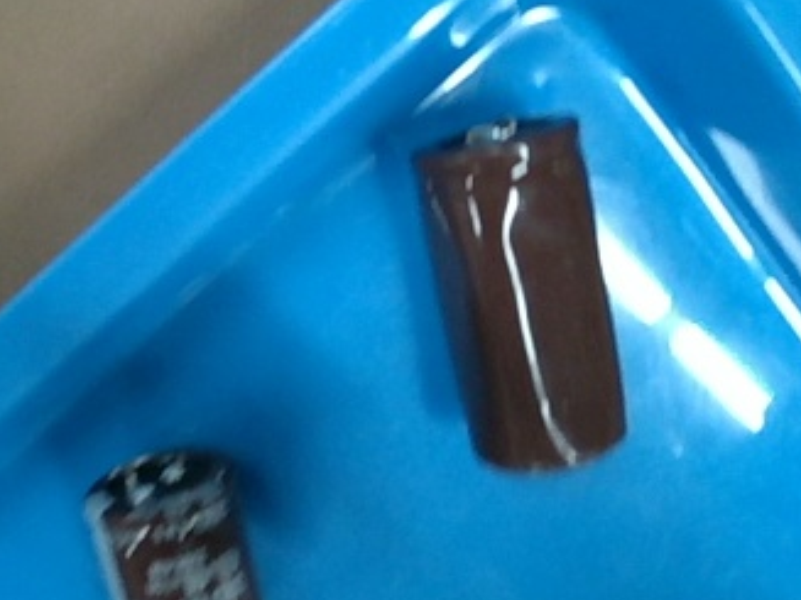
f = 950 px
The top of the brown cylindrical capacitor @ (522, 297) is 29mm above the table.
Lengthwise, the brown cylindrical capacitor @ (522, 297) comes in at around 63mm.
